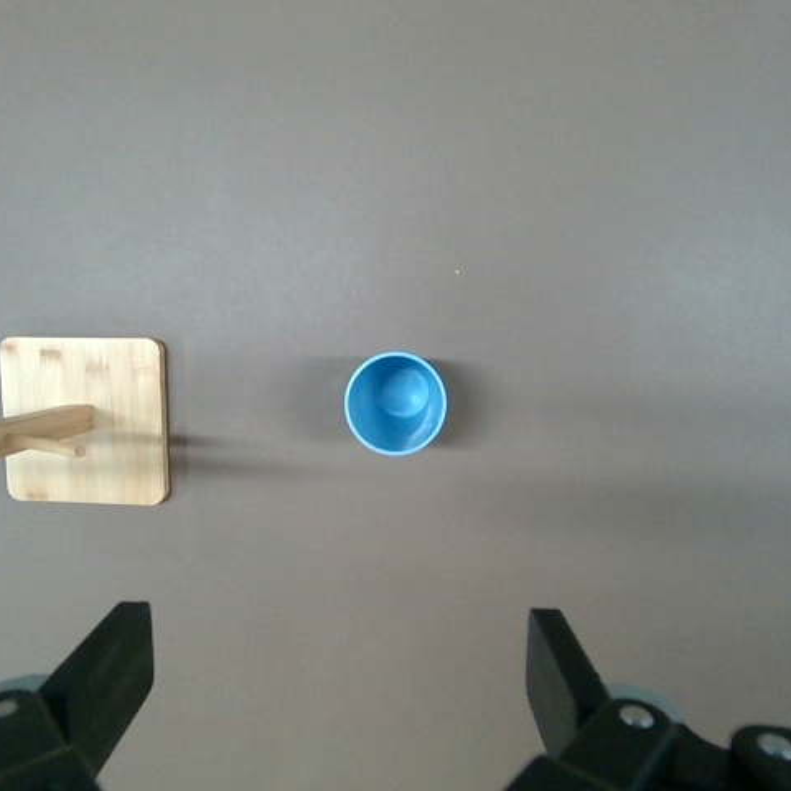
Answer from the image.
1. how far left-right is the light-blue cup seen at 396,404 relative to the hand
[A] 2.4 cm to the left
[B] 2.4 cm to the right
[B] 2.4 cm to the right
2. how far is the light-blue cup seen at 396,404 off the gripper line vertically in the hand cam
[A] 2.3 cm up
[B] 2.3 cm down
[A] 2.3 cm up
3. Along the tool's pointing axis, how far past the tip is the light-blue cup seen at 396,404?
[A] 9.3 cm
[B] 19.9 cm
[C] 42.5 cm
[C] 42.5 cm
